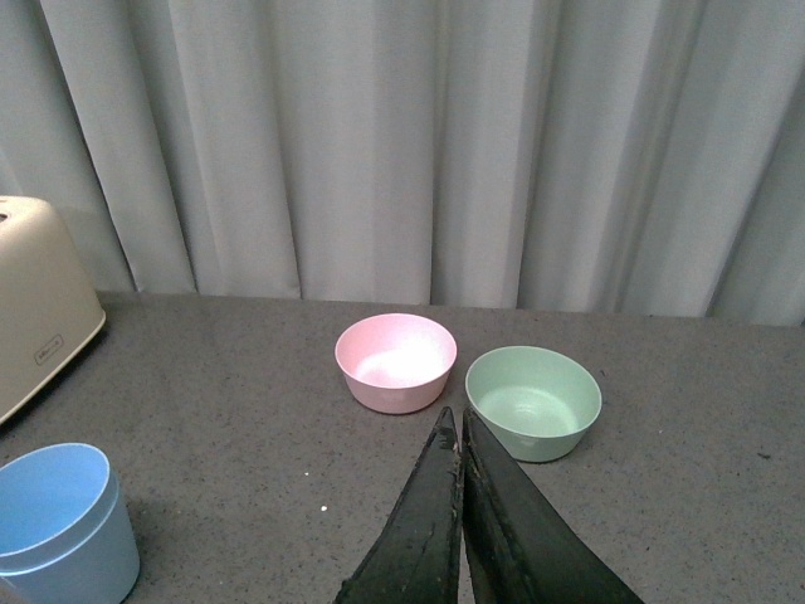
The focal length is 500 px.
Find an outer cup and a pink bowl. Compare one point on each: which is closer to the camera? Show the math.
Outer cup: pixel (68, 548), depth ≈ 27.7 cm
Pink bowl: pixel (395, 359), depth ≈ 54.3 cm
Compare the depths: 27.7 < 54.3
Closer to the camera: outer cup
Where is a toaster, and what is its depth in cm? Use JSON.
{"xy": [52, 313], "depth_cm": 49.9}
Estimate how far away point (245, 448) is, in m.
0.442
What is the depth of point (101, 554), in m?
0.297
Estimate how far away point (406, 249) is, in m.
0.608
